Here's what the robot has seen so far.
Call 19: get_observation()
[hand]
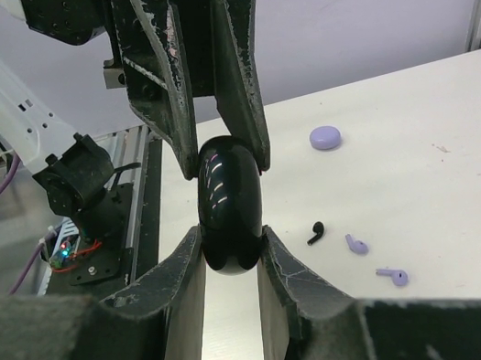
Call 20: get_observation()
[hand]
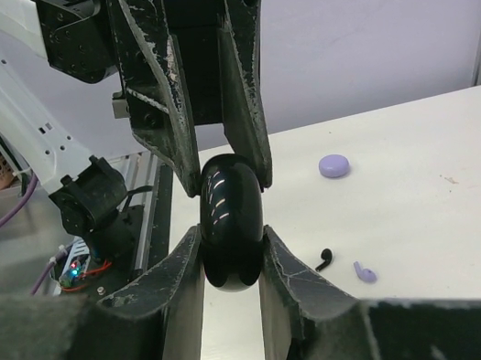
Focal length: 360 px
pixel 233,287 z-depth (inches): 5.0
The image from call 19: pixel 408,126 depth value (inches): 22.9
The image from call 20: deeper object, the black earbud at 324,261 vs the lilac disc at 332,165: lilac disc
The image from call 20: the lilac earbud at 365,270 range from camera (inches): 16.5
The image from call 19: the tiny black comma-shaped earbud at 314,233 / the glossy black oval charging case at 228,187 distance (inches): 14.3
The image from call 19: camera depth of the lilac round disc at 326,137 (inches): 22.6
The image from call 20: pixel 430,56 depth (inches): 29.6
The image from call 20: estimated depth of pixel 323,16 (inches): 27.0
